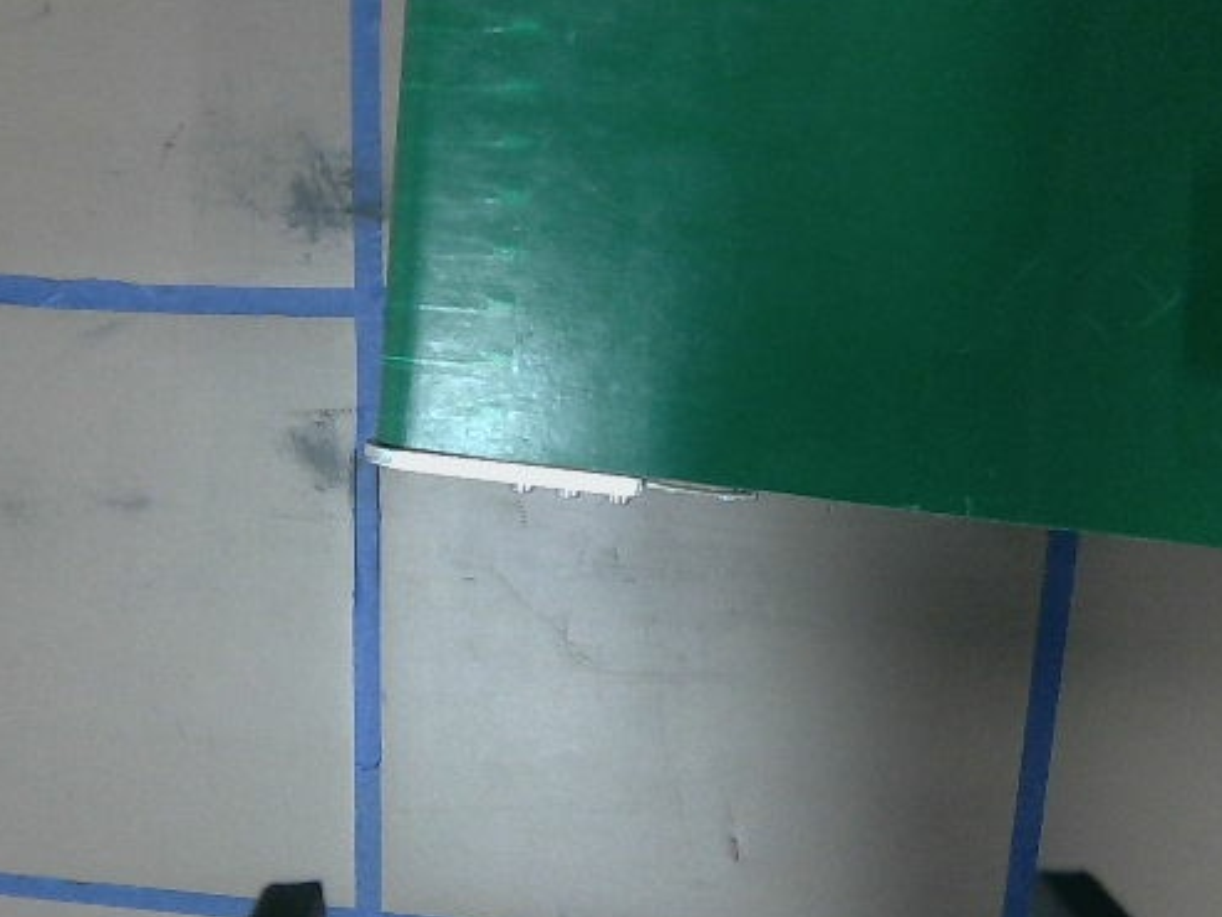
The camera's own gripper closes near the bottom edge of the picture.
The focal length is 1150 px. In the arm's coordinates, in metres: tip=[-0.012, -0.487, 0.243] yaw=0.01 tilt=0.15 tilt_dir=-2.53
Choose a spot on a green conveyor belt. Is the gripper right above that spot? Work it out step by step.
Green conveyor belt: at (784, 209)
Spot straight below the gripper: (699, 525)
Gap right in the image ≈ 0.023 m
Gap up in the image ≈ 0.104 m
Image right, in the arm's axes = (cos(yaw), sin(yaw)) = (cos(0.01), sin(0.01)) = (1.000, 0.010)
Image up, in the arm's axes = (-sin(yaw), cos(yaw)) = (-0.010, 1.000)
Move = gap right × image right + gap up × image up = 0.023 × (1.000, 0.010) + 0.104 × (-0.010, 1.000) = (0.022, 0.104) m
Goal = tip + move = (-0.012, -0.487) + (0.022, 0.104) = (0.010, -0.383) m
Distance to move = √(0.022² + 0.104²) = 0.106 m
Lined up (within 0.02 m)? 0.106 ≥ 0.02, so no
